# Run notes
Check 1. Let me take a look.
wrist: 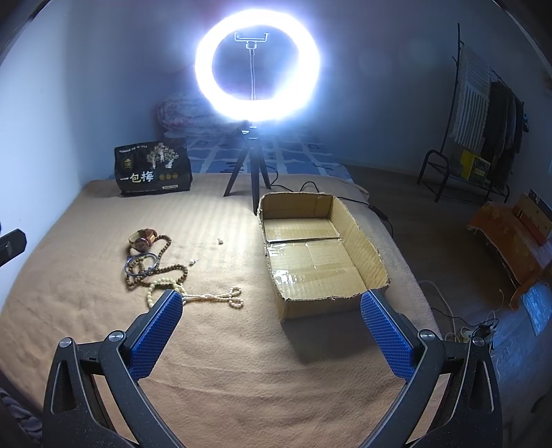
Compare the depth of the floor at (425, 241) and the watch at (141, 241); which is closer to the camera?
the watch

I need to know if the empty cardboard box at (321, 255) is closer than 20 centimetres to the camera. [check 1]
no

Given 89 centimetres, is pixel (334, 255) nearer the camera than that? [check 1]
yes

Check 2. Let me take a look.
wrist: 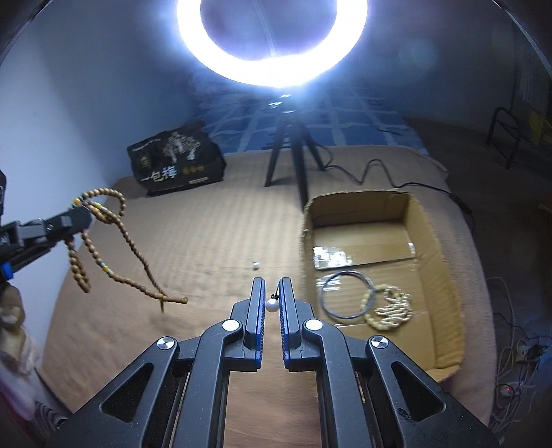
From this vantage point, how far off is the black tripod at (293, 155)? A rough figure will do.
33 centimetres

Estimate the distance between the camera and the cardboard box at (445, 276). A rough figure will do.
19 centimetres

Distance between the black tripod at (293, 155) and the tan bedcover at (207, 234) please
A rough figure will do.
21 centimetres

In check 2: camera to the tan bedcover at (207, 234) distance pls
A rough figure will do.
38 centimetres

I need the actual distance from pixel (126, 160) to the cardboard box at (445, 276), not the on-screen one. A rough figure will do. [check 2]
94 centimetres

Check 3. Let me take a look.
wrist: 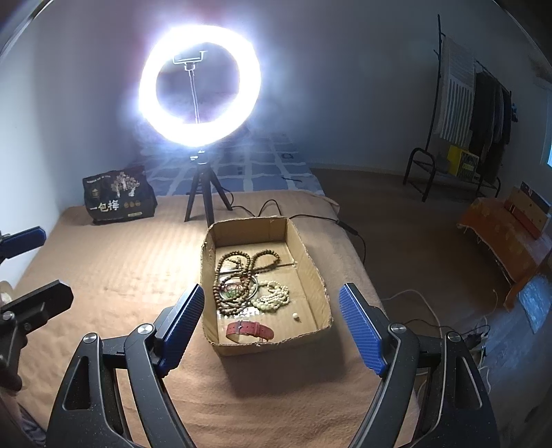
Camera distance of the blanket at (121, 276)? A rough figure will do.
37 centimetres

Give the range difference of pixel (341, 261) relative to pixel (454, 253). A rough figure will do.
-46 centimetres

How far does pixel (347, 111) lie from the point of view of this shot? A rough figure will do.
144 centimetres

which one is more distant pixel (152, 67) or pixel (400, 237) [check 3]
pixel (400, 237)

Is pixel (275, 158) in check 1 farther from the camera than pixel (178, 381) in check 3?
yes

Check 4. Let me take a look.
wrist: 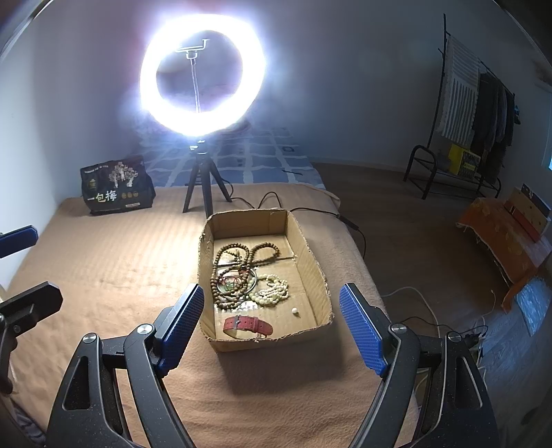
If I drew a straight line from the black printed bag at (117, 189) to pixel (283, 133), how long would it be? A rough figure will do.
109 centimetres

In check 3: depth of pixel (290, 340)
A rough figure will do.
23 centimetres

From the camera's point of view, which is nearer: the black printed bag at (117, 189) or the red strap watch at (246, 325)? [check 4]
the red strap watch

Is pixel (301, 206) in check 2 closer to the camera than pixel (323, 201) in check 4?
yes

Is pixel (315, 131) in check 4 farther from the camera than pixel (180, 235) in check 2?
yes

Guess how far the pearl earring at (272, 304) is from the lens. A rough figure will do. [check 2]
12 centimetres

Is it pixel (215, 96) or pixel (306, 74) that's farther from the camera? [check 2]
pixel (215, 96)

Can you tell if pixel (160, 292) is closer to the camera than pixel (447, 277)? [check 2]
no

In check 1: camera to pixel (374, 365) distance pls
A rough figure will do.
22 centimetres

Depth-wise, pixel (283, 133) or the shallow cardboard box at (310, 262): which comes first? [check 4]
the shallow cardboard box at (310, 262)

